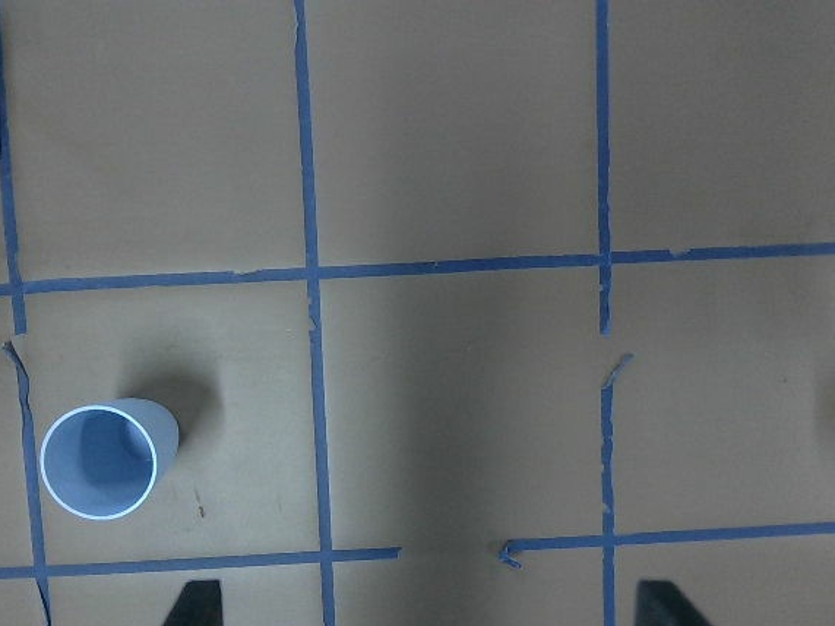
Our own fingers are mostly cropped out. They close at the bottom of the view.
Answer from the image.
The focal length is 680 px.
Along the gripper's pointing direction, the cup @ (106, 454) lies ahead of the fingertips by 379mm.
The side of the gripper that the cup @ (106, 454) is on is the left.
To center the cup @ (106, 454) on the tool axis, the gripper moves 226mm left and 64mm down.
